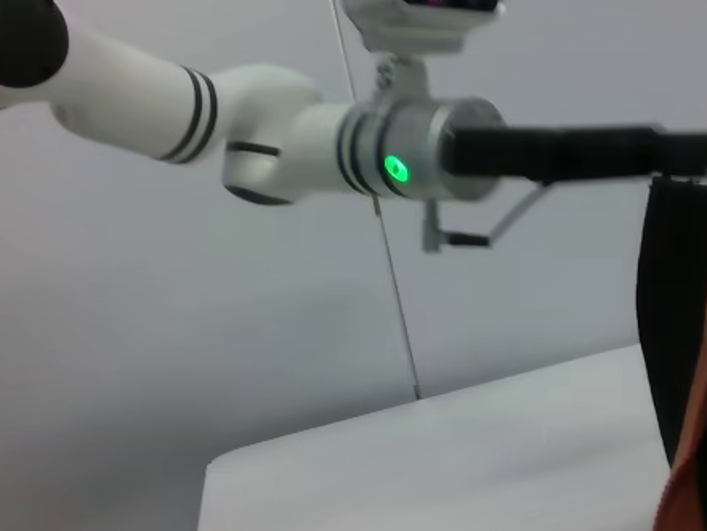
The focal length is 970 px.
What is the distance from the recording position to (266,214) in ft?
2.752

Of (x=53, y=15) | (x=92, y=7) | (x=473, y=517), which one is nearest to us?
(x=53, y=15)

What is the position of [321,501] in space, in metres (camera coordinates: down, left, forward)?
(0.168, 0.022, 0.703)

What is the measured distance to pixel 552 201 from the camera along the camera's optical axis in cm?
86.4

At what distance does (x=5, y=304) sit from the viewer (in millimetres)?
830

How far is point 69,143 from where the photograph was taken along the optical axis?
0.816m

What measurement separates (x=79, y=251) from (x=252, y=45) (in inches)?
8.78

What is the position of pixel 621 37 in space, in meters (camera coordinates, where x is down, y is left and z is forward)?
(-0.204, -0.239, 0.850)

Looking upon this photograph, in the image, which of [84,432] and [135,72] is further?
[84,432]

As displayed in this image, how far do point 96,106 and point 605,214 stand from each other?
0.508m

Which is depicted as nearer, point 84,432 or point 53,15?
point 53,15

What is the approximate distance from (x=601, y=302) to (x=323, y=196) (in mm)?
275

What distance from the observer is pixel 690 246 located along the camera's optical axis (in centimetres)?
31.1

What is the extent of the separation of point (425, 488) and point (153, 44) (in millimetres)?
419

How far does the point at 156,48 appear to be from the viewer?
0.810 metres

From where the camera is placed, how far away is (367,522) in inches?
25.60

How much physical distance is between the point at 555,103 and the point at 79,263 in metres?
0.431

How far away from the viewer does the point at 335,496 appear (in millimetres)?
707

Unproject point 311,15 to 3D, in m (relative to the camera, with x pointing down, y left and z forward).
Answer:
(-0.211, 0.035, 0.819)

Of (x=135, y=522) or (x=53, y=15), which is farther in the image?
(x=135, y=522)

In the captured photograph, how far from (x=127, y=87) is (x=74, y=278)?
0.346 m

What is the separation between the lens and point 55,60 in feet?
1.592

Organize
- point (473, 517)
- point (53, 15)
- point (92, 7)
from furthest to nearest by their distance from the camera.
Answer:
point (92, 7) → point (473, 517) → point (53, 15)
